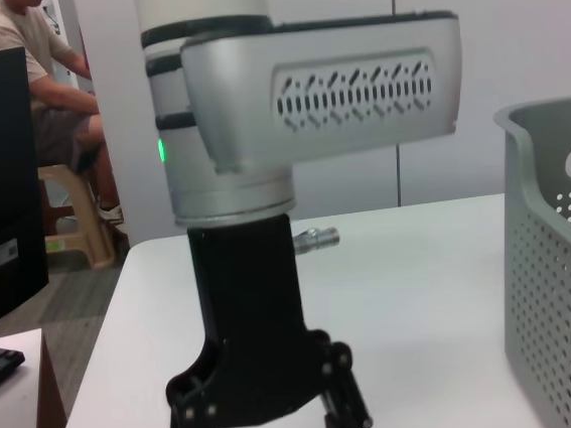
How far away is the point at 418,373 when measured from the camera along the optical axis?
473 millimetres

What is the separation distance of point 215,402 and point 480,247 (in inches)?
17.63

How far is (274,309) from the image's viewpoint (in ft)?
0.924

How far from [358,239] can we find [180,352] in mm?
261

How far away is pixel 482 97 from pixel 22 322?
5.999 ft

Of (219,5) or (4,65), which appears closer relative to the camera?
(219,5)

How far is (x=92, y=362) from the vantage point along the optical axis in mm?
540

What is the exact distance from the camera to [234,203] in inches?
10.35

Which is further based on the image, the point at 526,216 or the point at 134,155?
the point at 134,155

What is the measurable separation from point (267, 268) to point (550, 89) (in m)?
0.637

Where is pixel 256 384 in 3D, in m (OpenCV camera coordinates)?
(-0.013, 0.079, 0.284)

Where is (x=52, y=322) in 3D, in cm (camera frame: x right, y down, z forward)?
(-77.8, 36.5, 209.2)

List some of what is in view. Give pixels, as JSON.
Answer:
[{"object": "person", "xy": [37, 77]}]

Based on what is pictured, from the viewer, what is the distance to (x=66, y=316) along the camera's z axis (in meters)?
2.117

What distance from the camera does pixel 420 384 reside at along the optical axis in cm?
46.1

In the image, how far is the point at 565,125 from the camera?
0.443 meters

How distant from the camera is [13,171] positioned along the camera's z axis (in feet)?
2.699
